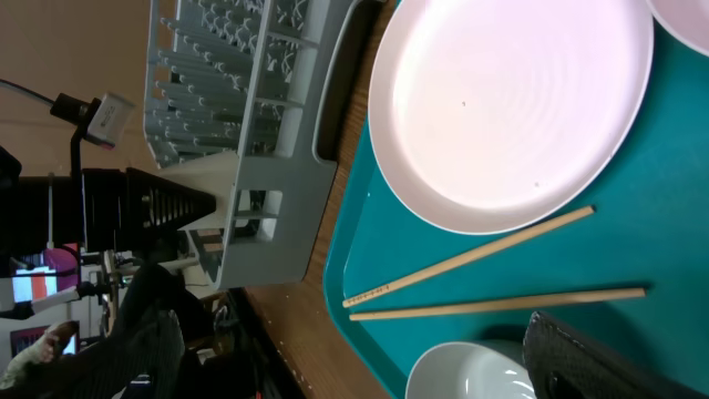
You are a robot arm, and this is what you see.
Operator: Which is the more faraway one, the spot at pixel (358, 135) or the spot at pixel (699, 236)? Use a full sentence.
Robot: For the spot at pixel (358, 135) versus the spot at pixel (699, 236), the deeper object is the spot at pixel (358, 135).
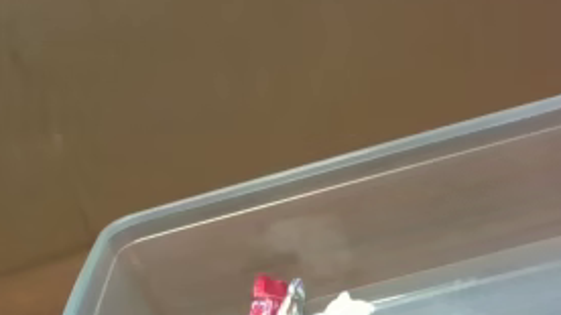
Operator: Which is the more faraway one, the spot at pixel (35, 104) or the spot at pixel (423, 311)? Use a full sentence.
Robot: For the spot at pixel (35, 104) versus the spot at pixel (423, 311), the deeper object is the spot at pixel (35, 104).
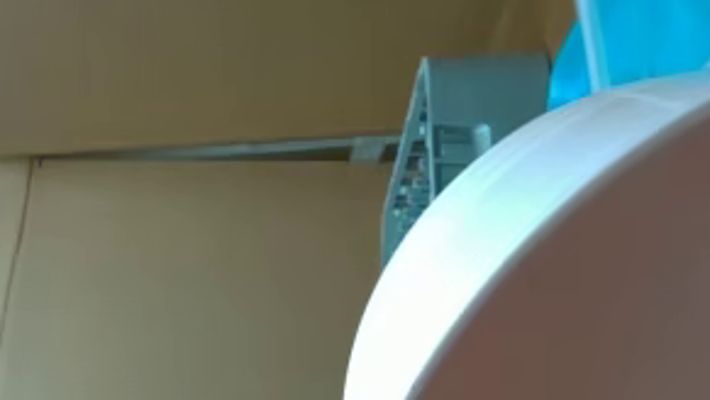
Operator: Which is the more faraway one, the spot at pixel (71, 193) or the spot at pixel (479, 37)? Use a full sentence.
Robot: For the spot at pixel (71, 193) versus the spot at pixel (479, 37), the deeper object is the spot at pixel (71, 193).
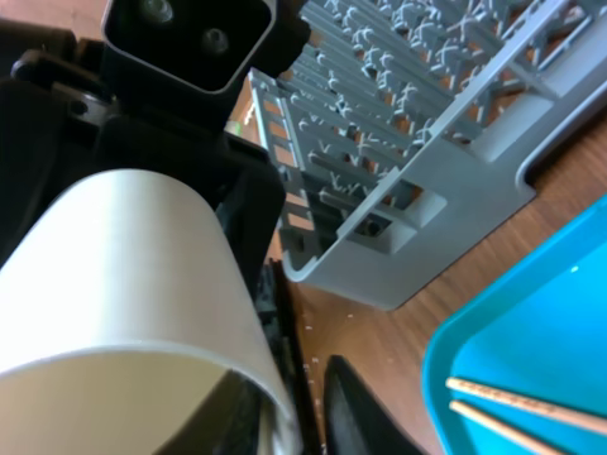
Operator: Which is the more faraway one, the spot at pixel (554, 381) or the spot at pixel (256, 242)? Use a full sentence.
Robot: For the spot at pixel (554, 381) versus the spot at pixel (256, 242), the deeper object is the spot at pixel (554, 381).
